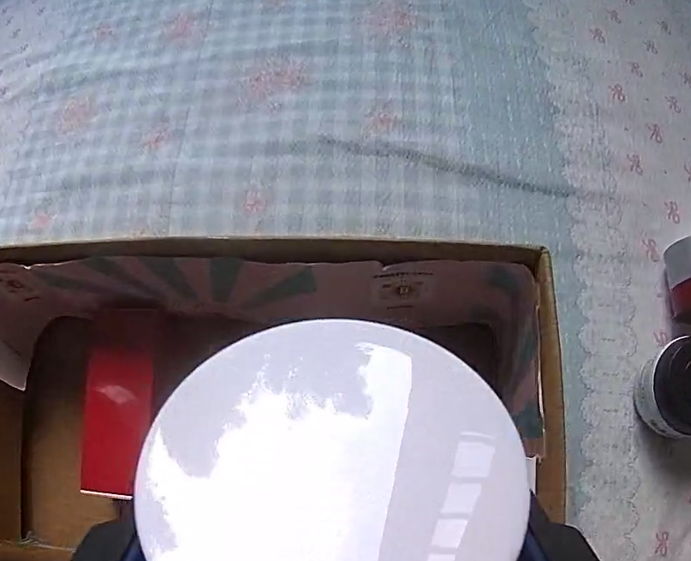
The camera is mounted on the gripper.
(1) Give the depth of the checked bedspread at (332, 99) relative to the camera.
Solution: 0.351 m
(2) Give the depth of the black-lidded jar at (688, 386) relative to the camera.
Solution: 0.226 m
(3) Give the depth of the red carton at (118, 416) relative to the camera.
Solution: 0.253 m
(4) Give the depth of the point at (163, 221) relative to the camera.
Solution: 0.336 m
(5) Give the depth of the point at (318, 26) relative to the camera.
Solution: 0.377 m
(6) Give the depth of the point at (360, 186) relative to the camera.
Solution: 0.328 m
